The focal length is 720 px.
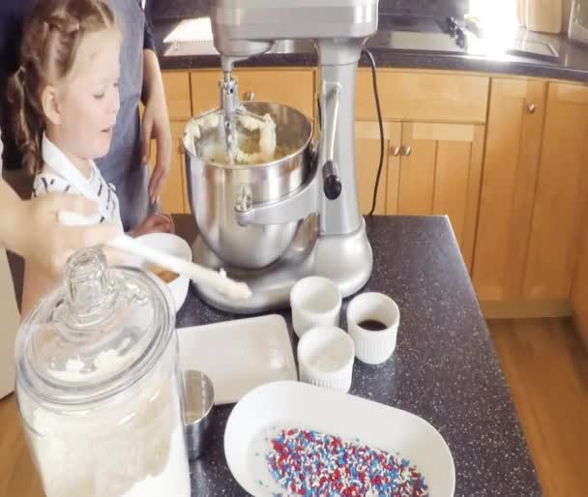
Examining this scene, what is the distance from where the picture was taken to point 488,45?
204 cm

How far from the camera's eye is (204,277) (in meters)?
0.69

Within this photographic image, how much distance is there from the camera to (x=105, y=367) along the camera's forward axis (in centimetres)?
60

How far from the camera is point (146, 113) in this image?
1412mm

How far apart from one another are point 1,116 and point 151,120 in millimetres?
389

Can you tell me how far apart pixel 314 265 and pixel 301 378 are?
0.21 metres

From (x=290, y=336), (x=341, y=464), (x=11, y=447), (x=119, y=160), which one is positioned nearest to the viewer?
(x=341, y=464)

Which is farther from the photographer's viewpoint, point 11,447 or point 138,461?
point 11,447

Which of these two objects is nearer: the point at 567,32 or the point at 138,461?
the point at 138,461

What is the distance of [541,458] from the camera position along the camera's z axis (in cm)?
182

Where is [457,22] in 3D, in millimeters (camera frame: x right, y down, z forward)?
(508, -699, 2227)

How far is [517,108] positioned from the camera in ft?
6.51

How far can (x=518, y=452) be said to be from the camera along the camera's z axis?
2.61 ft

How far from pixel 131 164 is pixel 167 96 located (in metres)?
0.77

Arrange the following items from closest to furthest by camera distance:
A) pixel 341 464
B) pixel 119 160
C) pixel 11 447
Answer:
pixel 341 464 < pixel 119 160 < pixel 11 447

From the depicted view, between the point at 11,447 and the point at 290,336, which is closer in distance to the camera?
the point at 290,336

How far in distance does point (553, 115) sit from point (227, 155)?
50.1 inches

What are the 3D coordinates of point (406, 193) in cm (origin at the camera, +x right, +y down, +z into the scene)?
(34, -17, 217)

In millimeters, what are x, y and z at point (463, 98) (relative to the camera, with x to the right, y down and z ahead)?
(468, -415, 1984)

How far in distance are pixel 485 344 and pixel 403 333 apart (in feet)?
0.35

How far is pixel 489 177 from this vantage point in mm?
2107

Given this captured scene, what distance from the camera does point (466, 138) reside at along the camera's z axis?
6.73 feet

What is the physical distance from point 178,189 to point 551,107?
1.10 metres
